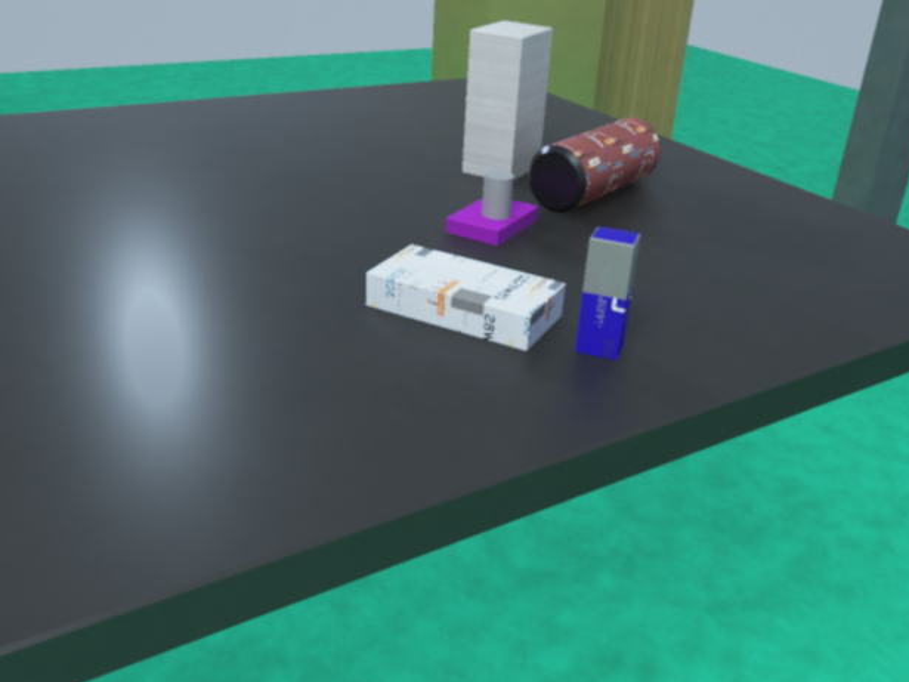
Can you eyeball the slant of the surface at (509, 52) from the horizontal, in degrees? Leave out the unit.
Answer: 90
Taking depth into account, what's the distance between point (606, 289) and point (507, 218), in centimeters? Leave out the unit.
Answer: 20
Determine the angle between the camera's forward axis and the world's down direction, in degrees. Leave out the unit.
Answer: 62
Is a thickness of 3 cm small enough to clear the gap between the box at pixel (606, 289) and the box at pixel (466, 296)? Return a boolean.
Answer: false
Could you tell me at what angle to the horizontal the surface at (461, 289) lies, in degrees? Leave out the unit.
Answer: 1
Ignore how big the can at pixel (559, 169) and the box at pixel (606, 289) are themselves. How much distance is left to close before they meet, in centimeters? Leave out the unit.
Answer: 20
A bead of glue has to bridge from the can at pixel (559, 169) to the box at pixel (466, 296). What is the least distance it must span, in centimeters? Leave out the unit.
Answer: 16
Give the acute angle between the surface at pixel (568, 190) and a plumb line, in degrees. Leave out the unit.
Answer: 0
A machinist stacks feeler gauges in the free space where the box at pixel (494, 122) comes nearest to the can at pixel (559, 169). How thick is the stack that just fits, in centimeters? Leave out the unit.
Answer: 4
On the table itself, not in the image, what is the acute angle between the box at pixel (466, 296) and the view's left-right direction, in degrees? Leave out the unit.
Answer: 28
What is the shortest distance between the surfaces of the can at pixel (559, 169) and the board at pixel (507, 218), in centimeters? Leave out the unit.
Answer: 2
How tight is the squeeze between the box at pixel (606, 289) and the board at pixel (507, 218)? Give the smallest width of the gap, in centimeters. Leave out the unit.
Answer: 15
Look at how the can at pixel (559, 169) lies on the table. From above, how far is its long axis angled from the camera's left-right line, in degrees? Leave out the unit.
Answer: 52
